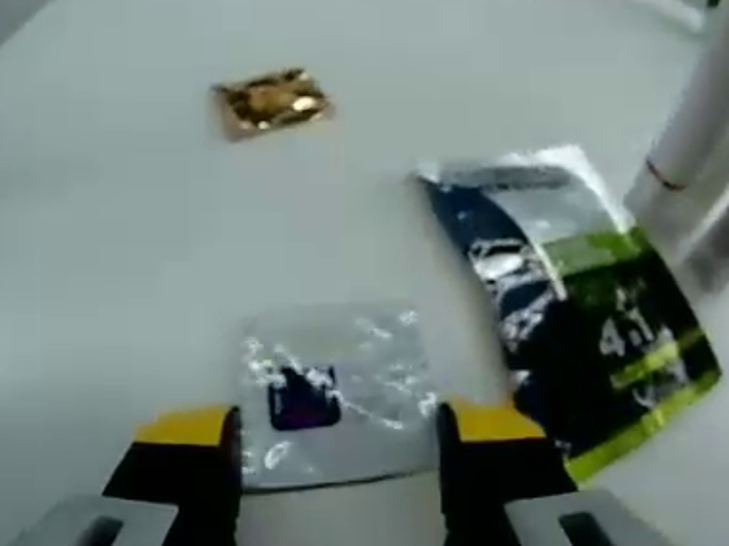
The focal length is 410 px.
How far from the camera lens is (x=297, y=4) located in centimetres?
32.1

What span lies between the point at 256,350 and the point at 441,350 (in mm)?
65

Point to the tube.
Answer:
[716, 79]

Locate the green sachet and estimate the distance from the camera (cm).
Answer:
(576, 308), 15.1 cm

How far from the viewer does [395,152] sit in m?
0.201

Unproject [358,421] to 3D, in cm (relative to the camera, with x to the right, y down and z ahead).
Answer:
(-0.1, 4.8, 12.6)

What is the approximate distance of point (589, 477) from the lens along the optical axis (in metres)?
0.116

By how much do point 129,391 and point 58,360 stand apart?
0.036m

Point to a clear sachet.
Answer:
[333,391]

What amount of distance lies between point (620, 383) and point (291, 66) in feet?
0.861

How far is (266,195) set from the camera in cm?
17.8

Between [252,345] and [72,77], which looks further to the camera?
[72,77]

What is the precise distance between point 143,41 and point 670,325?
41.8cm

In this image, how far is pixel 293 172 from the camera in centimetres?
18.7

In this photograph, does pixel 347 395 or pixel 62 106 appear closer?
pixel 347 395

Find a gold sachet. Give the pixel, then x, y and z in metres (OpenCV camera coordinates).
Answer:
(272,102), at (-0.053, -0.099, 0.219)

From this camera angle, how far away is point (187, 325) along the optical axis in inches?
5.47

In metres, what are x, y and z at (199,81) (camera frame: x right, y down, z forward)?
(-0.108, -0.126, 0.232)

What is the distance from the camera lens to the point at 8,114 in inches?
8.20

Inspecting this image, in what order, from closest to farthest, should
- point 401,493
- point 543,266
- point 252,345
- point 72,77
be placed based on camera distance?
point 401,493
point 252,345
point 543,266
point 72,77

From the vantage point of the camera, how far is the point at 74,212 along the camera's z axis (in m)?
0.162
